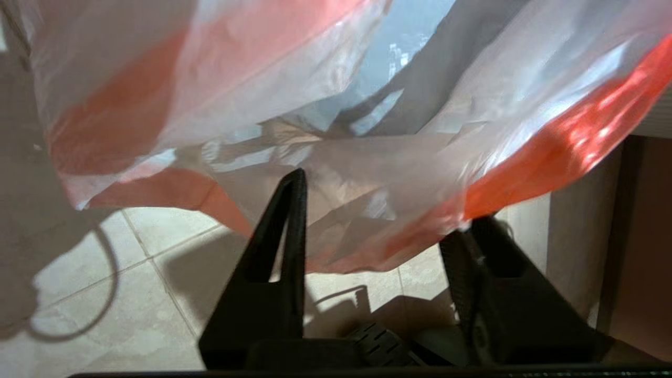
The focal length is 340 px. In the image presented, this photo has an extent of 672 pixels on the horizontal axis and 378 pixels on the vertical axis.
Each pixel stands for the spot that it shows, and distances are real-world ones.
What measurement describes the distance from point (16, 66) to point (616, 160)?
1.263 m

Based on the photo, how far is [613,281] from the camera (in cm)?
113.5

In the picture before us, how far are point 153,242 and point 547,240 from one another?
885 millimetres

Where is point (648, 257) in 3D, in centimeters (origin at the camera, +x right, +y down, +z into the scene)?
(95.1, 19.5, 102.4)

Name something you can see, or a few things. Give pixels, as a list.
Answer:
- new bag (367, 158)

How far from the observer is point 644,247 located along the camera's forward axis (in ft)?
3.352

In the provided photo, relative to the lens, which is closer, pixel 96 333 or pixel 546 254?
pixel 96 333

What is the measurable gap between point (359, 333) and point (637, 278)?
1.089 metres

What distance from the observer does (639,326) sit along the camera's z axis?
1.125m

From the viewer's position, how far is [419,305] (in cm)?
62.6

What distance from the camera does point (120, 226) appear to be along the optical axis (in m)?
0.331

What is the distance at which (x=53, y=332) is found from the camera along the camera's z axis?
0.324 meters

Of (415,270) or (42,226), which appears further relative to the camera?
(415,270)

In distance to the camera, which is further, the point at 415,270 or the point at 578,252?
the point at 578,252

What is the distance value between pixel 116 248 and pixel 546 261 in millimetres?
954

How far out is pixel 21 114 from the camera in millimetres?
274

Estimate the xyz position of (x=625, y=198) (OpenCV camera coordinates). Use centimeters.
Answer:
(87.4, 1.7, 101.7)

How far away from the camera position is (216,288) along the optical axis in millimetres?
401
